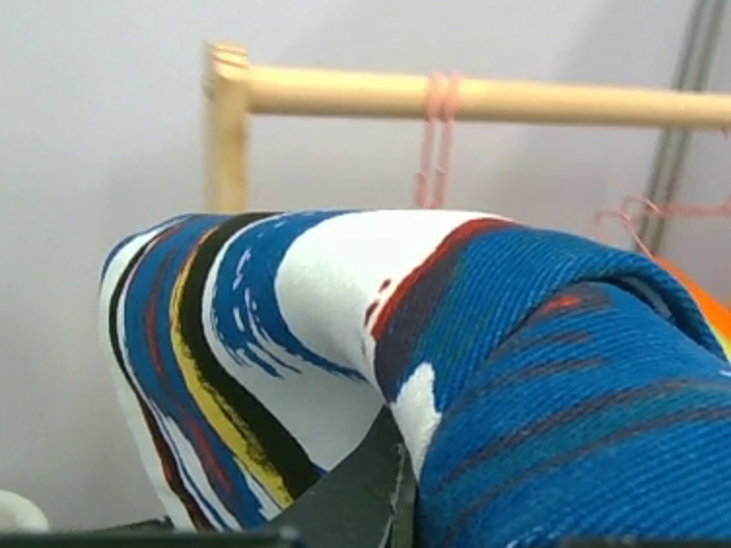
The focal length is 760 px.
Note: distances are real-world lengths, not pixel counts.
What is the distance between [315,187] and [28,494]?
17.62 inches

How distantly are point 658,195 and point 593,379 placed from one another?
0.989 metres

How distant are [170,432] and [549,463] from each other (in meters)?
0.150

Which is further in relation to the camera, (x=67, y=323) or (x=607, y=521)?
(x=67, y=323)

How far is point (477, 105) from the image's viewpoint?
0.511m

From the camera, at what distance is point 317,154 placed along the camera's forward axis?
0.791 metres

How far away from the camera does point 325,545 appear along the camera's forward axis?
0.073 meters

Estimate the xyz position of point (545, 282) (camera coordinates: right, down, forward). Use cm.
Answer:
(2.4, 0.1, 9.8)

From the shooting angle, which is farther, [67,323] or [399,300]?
[67,323]

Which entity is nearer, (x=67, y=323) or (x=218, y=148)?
(x=218, y=148)

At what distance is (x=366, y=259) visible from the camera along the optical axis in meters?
0.124

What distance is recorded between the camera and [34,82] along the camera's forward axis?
67.6 cm

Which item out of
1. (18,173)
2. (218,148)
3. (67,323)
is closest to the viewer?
(218,148)

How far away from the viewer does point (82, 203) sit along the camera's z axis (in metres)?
0.730

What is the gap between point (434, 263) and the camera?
112mm

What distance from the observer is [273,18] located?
0.725 m

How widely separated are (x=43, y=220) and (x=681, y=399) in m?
0.725

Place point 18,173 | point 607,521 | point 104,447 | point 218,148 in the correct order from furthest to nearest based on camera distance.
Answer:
point 104,447, point 18,173, point 218,148, point 607,521

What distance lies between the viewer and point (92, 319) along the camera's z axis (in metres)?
0.782

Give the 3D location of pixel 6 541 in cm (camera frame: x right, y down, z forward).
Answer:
(-1.6, 1.2, 3.6)

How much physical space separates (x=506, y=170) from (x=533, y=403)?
0.832 metres

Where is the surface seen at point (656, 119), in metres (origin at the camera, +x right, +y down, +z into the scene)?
(0.221, -0.118, 0.558)

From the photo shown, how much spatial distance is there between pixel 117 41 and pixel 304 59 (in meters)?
0.165
